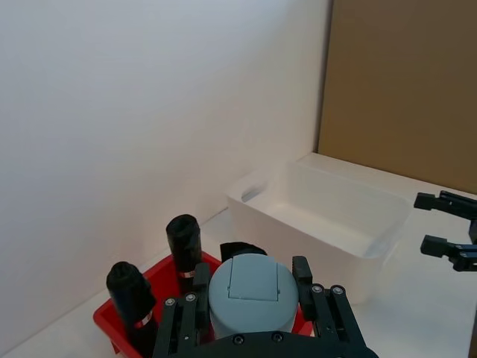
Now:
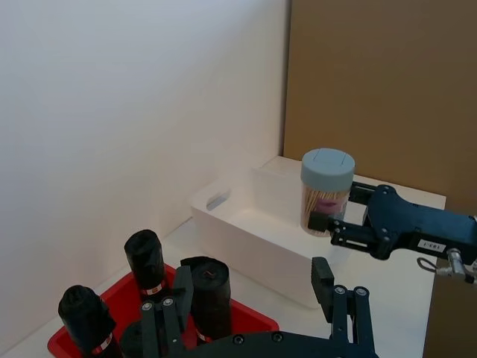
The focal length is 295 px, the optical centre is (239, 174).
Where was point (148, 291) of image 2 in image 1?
[186, 274]
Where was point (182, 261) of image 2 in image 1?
[221, 245]
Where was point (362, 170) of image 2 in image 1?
[402, 169]
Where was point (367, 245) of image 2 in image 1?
moved
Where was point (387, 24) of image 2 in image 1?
[438, 14]
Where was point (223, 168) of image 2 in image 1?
[258, 162]
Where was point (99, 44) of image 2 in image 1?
[148, 35]
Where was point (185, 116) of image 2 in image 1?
[225, 108]
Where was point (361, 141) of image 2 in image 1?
[403, 139]
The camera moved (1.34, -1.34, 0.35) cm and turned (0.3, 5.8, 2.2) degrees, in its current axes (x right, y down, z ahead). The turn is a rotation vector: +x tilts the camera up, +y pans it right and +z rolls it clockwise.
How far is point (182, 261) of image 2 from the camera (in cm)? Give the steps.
Same point in image 1: (221, 245)
Lens distortion: small
Corrected for the turn = (221, 245) rotated by (-0.3, -5.8, -2.2) degrees = (194, 249)
Disparity in x = 194 - 182 = 12 px
Pixels from centre = 194 - 239 = -45 px
Depth = (focal length · move right - pixels from centre · move ahead) / disparity = (295 · 1.34 - (-45) · 0.35) / 12 = (395.3 - (-15.75)) / 12 = 411.05 / 12 = 34.3 cm
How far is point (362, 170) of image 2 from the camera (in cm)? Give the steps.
Same point in image 1: (402, 169)
Lens distortion: small
Corrected for the turn = (402, 169) rotated by (-0.3, -5.8, -2.2) degrees = (365, 165)
Disparity in y = 165 - 170 = -5 px, too small to triangulate
Depth ≈ 85.9 cm
